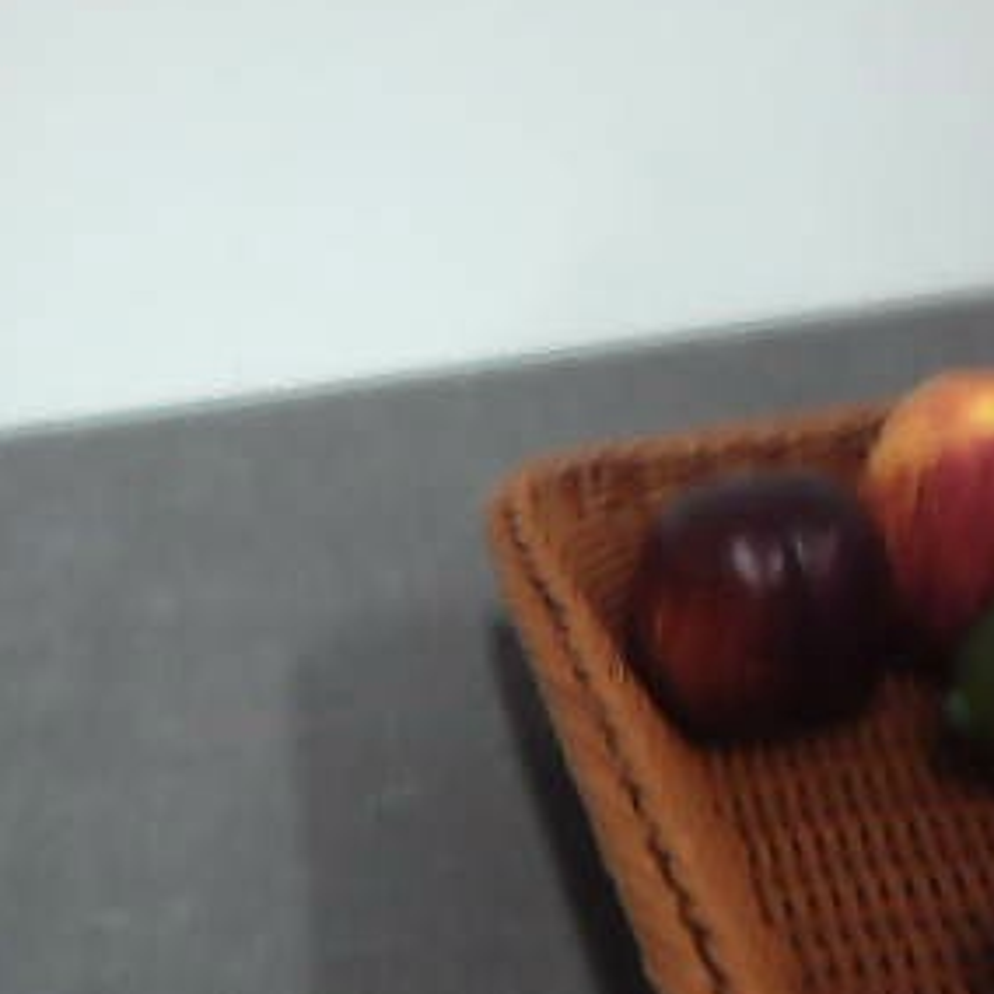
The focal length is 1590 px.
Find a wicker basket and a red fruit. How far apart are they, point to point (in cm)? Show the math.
Wicker basket: pixel (806, 876), depth ≈ 34.5 cm
Red fruit: pixel (757, 614), depth ≈ 36.4 cm
Offset across the image ≈ 5.8 cm
Depth offset = 36.4 − 34.5 = 1.9 cm
Total distance = √(offset across the image² + depth offset²) = √(5.8² + 1.9²) = 6.1 cm
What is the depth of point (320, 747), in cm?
44.3
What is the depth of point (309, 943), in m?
0.365
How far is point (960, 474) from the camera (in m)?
0.371
